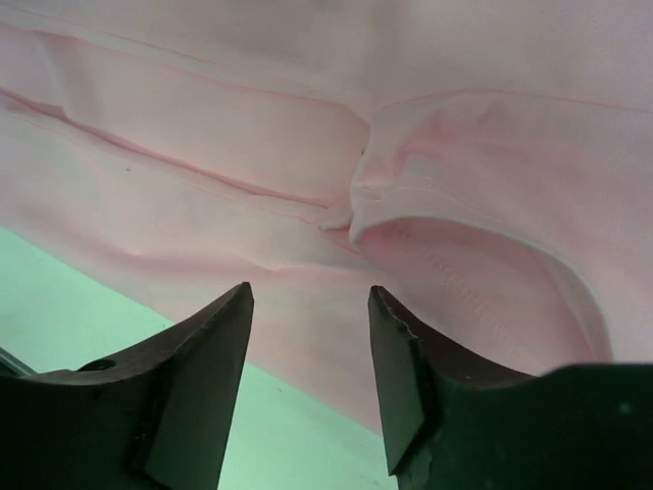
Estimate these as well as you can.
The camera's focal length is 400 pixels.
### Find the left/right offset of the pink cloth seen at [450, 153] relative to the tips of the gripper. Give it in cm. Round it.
6 to the right

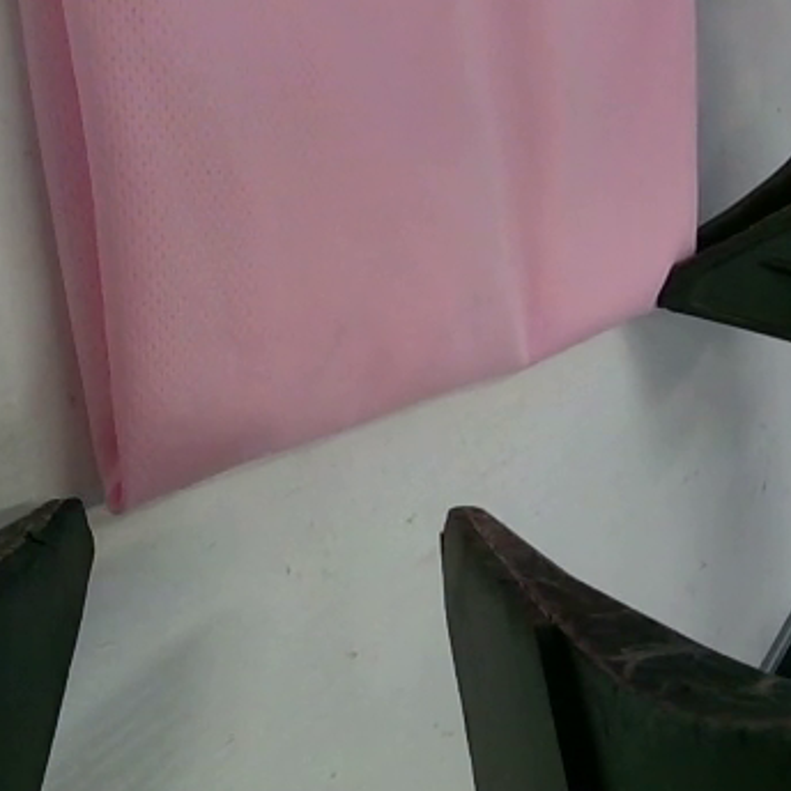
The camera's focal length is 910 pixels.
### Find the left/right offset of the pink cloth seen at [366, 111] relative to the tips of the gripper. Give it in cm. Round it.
2 to the right

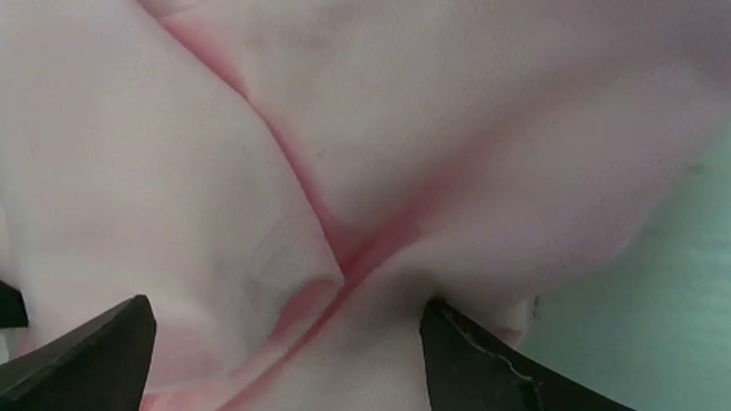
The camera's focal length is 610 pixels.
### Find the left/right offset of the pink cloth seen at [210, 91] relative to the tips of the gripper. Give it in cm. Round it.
2 to the left

